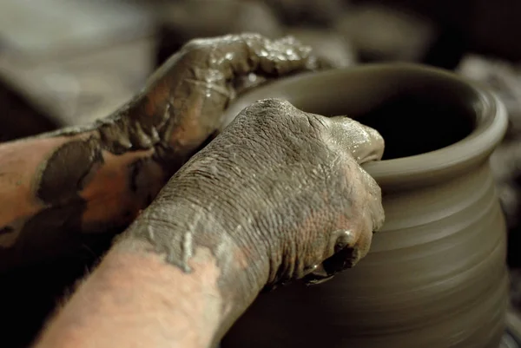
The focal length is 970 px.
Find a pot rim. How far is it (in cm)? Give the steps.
Location: (431, 159)
Opposite edges: (240, 96), (496, 143)
Apparent size = √((496 - 240)² + (143 - 96)²) = 260 px
Real size ≈ 19.5 cm
Depth = focal length × real size / apparent size = 970 × 19.5 / 260 = 72.8 cm
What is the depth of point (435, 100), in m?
0.849
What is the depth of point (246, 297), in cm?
64.5
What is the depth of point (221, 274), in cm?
63.2
